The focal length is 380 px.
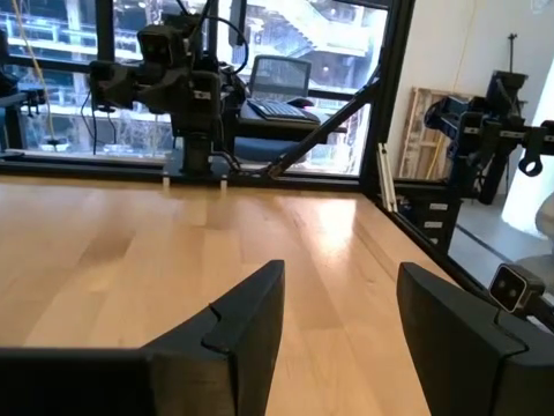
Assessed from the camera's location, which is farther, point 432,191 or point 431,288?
point 432,191

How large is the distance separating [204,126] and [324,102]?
3.04 metres

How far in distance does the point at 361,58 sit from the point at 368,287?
11.418 feet

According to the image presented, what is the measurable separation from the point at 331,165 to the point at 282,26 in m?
2.86

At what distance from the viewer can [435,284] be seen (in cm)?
8.5

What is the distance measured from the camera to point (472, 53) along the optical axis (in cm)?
319.3

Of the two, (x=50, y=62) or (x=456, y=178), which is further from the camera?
(x=50, y=62)

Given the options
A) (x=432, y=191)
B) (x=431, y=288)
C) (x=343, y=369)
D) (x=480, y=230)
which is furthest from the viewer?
(x=480, y=230)

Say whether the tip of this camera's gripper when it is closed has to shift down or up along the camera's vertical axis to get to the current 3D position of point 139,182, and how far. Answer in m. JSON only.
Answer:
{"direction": "up", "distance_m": 0.070}

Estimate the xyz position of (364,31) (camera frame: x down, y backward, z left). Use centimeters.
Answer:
(-164.3, -343.5, -81.7)

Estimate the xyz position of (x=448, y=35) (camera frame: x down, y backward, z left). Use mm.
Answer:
(-1501, -3132, -1490)

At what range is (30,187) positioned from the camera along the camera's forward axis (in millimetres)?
652

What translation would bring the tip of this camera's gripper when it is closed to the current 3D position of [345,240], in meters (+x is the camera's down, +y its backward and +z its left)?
(0.031, -0.469, -0.089)

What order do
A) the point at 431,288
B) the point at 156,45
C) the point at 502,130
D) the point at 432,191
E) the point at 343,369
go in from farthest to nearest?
the point at 432,191
the point at 502,130
the point at 156,45
the point at 343,369
the point at 431,288

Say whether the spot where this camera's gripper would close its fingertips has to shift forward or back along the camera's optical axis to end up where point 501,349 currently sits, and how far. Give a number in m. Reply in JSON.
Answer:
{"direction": "back", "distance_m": 0.051}

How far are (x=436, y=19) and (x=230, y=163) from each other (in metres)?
3.12

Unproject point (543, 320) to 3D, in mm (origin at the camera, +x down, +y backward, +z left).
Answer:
(129, -401, -305)

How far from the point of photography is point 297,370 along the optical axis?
0.32 metres

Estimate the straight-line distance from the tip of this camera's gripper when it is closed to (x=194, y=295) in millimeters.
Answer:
328

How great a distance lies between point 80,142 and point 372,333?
10.012ft

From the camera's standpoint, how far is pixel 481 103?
0.79 meters

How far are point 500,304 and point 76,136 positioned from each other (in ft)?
10.25

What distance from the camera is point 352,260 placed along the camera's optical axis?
1.695ft

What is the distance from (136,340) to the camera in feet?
1.11

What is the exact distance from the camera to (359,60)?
3514mm

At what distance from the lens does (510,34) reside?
10.291ft

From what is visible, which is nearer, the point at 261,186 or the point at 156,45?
the point at 156,45
